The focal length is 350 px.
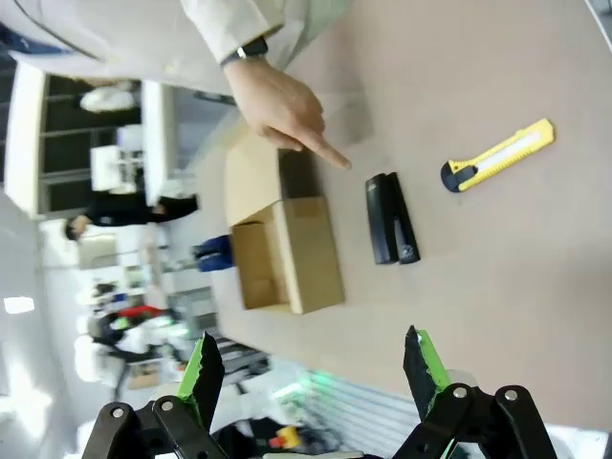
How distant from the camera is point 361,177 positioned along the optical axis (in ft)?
1.636

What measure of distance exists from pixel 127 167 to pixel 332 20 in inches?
177.08

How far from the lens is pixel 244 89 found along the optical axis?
0.385 meters

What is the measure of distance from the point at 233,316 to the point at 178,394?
98.5 cm

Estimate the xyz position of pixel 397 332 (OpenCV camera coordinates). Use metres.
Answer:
(0.130, 0.134, 0.477)

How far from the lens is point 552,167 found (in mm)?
269

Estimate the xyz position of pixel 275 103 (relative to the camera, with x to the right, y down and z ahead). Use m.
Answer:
(-0.035, -0.156, 0.382)

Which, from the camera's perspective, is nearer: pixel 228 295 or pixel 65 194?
pixel 228 295

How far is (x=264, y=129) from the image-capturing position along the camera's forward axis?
1.351 ft

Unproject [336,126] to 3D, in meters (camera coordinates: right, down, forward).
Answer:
(0.047, -0.177, 0.532)

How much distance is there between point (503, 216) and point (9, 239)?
479.7 centimetres

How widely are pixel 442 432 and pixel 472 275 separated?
0.323 metres

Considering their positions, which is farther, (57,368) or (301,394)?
(57,368)

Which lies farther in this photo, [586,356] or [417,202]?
[417,202]

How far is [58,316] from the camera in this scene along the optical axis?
4588 mm

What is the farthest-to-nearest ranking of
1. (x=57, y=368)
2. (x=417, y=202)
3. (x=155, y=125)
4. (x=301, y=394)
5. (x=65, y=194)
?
1. (x=65, y=194)
2. (x=57, y=368)
3. (x=155, y=125)
4. (x=301, y=394)
5. (x=417, y=202)

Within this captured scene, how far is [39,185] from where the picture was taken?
462.8cm

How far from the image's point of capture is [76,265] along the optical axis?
486.5 centimetres

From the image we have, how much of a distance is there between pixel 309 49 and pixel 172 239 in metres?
4.850

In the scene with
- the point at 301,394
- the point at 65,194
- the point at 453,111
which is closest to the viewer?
the point at 453,111

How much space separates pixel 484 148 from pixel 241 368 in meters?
2.590

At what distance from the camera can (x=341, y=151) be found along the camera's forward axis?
1.731 feet

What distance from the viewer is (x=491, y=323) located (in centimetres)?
34.9
